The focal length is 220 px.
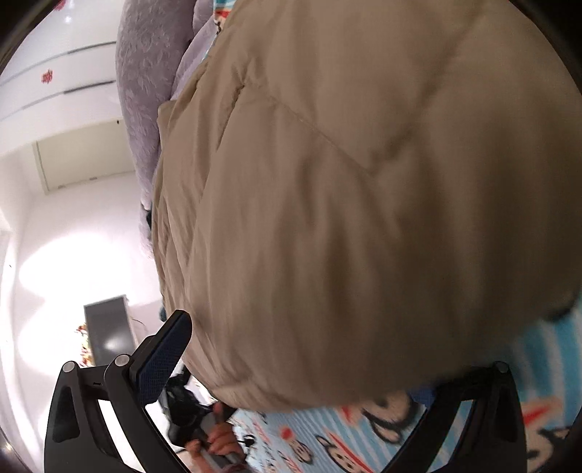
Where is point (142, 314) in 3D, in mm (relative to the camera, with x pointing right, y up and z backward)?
(-1133, -526, -1445)

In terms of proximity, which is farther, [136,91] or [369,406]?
[136,91]

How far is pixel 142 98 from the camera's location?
38.7 cm

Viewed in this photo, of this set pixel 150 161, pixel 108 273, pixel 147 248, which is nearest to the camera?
pixel 150 161

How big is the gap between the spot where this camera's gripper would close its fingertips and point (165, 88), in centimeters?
57.9

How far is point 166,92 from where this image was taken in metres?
0.40

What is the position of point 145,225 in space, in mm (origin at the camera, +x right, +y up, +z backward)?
(-636, 104, -870)

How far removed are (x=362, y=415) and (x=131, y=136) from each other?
790mm

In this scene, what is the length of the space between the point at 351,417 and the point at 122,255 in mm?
2164

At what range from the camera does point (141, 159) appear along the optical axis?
0.58 m

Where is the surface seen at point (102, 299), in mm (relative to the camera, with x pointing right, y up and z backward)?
(-1502, -417, -1335)

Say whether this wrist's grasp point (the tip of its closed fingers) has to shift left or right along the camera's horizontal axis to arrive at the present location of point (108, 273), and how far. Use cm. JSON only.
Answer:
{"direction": "left", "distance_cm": 153.3}

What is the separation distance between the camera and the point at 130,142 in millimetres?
524

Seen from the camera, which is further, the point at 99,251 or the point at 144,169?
the point at 99,251

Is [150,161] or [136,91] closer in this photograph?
[136,91]

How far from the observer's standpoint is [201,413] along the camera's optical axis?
265 millimetres

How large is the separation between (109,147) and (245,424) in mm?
2794

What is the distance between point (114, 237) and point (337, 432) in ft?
7.63

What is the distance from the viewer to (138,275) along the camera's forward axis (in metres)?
1.61

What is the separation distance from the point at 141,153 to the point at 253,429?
0.79 meters

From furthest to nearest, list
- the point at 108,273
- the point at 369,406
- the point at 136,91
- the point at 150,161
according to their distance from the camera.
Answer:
the point at 108,273
the point at 150,161
the point at 136,91
the point at 369,406

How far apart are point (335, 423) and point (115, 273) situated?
2.07m

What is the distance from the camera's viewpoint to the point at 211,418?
26.2cm

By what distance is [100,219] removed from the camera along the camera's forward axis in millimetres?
1718

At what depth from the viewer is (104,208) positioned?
5.923 feet

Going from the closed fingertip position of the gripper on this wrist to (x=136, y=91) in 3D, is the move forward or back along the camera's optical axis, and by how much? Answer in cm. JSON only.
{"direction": "forward", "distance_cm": 23.4}

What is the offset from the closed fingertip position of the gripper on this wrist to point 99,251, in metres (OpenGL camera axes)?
(-1.729, 0.002, -1.407)
